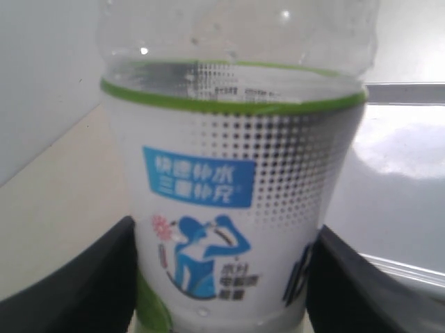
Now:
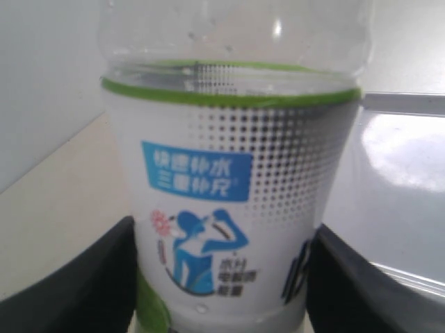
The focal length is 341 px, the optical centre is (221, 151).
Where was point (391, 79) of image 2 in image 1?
[373, 70]
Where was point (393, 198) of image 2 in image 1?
[376, 187]
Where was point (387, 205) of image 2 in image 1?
[371, 194]
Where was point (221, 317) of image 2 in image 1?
moved
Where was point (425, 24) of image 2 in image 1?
[406, 14]
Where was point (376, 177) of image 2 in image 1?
[360, 167]
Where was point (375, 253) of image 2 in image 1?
[360, 242]
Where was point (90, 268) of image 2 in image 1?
on the gripper
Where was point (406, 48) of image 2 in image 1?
[387, 38]
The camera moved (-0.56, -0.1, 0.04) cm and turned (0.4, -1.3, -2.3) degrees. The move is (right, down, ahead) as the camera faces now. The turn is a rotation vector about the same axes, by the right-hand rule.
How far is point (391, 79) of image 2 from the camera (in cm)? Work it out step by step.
Same point in image 1: (373, 70)
Lens distortion: small
With the camera's turn undone = (373, 70) rotated by (-0.4, 1.3, 2.3) degrees = (385, 78)
Disparity in x = 385 − 391 = -6 px, too small to triangulate
Depth ≈ 35.6 cm
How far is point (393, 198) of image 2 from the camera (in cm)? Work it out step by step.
Same point in image 1: (376, 187)
Lens distortion: small
With the camera's turn undone = (376, 187) rotated by (-0.4, 1.3, 2.3) degrees = (384, 196)
Disparity in x = 384 − 393 = -9 px, too small to triangulate
Depth ≈ 23.5 cm
